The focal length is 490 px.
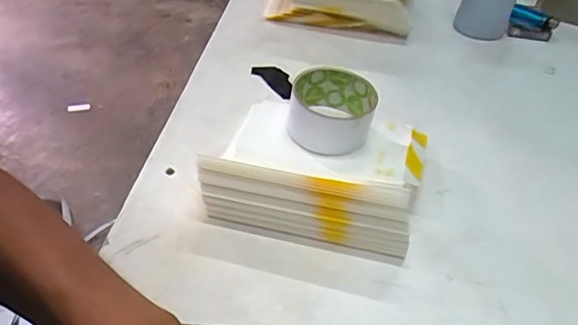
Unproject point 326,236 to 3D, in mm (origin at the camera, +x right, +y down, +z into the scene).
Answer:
(32, 63, 413)

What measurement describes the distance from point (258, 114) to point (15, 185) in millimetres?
250

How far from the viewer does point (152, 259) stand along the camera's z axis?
0.393 m

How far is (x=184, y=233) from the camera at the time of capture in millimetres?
416

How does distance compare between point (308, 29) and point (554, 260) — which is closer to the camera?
point (554, 260)

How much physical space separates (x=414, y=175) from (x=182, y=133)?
9.67 inches

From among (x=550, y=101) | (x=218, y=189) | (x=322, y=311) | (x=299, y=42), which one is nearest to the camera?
(x=322, y=311)

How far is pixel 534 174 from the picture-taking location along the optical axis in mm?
503

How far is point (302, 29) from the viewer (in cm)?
74.8

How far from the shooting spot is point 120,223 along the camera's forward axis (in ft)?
1.371

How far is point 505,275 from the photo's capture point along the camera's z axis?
0.403 meters

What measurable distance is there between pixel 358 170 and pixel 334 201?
8.2 centimetres

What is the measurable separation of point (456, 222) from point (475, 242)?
0.026 metres

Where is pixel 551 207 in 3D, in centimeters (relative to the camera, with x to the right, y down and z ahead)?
(25.2, 4.3, 46.9)

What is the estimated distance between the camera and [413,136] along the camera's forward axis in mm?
513

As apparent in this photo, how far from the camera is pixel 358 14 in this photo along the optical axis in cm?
74.2

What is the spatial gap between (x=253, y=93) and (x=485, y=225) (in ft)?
1.007

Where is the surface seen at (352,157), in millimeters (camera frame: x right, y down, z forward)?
(61, -4, 470)

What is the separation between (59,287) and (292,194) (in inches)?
7.24

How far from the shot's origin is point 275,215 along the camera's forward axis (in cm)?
40.9

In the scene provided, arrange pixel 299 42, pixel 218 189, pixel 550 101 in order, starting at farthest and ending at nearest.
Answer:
pixel 299 42 > pixel 550 101 > pixel 218 189

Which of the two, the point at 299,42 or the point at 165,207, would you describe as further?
the point at 299,42

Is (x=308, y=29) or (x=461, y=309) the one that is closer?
(x=461, y=309)
